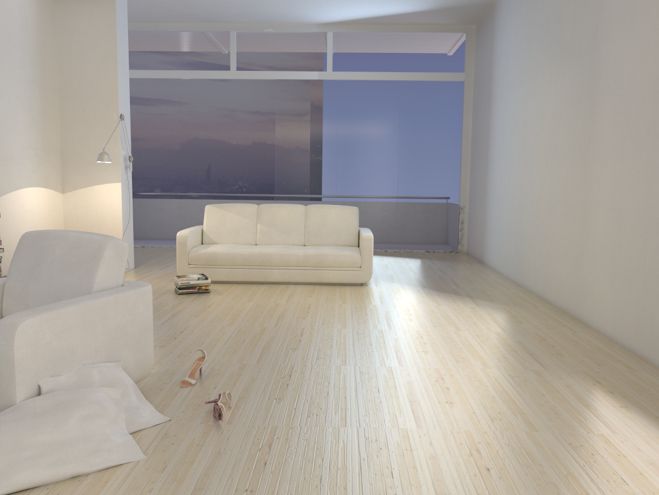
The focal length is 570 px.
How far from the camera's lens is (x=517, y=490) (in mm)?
2137

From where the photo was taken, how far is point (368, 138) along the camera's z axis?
30.1ft

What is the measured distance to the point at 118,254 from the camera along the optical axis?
2.97m

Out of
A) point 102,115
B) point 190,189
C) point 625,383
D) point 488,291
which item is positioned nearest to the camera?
point 625,383

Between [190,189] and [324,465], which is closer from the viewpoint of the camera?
[324,465]

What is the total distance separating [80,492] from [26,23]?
5547mm

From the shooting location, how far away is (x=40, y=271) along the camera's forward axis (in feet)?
9.76

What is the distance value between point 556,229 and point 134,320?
402cm

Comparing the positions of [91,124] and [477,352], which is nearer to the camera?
[477,352]

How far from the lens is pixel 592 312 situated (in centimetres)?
457

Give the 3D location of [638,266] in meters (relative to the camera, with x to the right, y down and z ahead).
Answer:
(2.09, 0.13, 3.87)

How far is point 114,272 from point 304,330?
176 cm

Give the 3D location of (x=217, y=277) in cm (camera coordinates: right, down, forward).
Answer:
(-123, 33, 629)

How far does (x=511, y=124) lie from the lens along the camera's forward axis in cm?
689

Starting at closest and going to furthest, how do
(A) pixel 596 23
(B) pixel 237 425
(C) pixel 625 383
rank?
(B) pixel 237 425 → (C) pixel 625 383 → (A) pixel 596 23

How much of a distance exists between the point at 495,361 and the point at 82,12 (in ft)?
19.5

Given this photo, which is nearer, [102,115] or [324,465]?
[324,465]

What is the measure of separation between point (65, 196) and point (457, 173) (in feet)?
19.0

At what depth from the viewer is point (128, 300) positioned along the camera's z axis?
2.86m

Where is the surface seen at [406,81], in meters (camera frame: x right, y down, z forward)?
(1.22, -2.63, 9.07)

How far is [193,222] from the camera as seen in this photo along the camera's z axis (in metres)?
10.5

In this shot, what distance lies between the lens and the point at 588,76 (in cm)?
471

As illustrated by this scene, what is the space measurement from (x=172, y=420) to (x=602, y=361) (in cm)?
271
